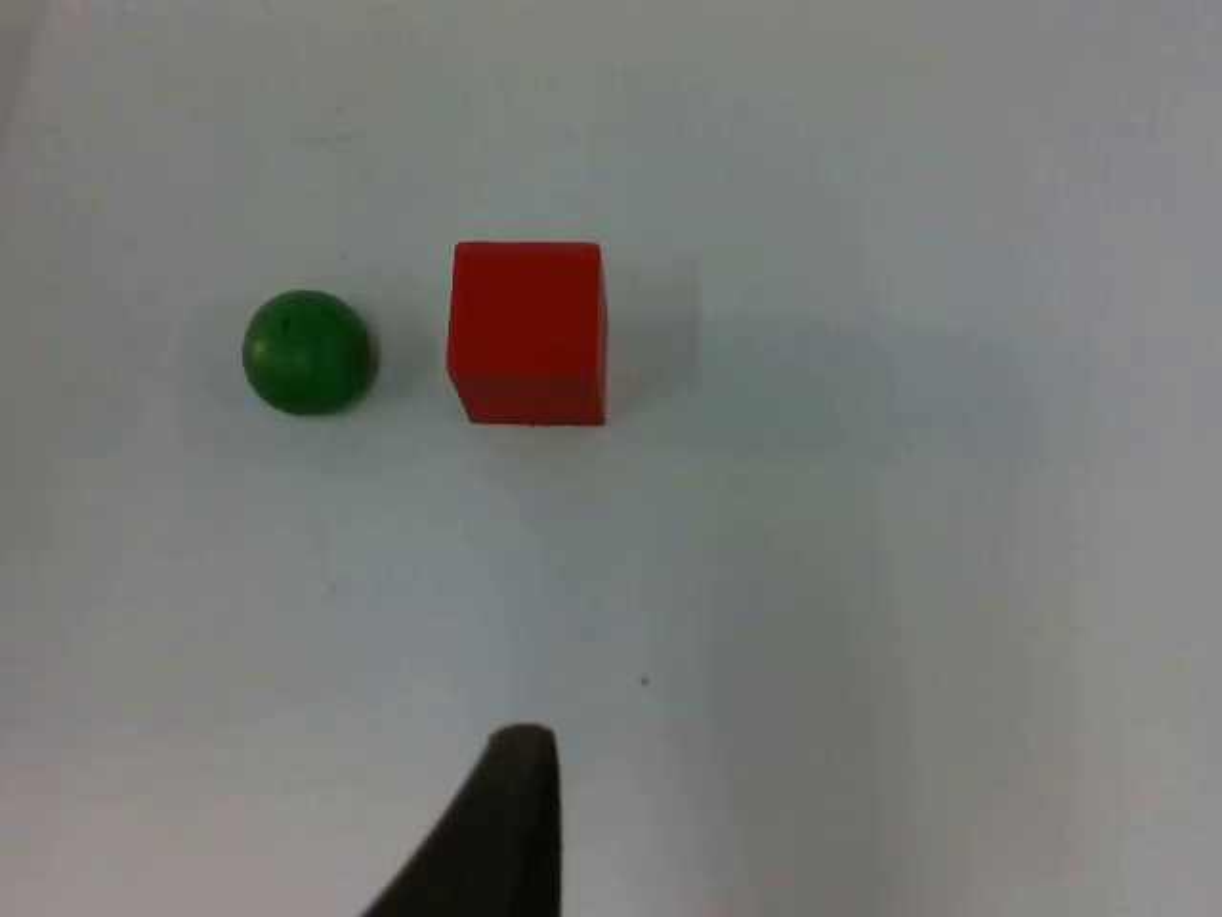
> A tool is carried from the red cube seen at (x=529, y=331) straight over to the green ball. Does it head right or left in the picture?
left
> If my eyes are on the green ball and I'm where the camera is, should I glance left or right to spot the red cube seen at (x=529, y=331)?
right
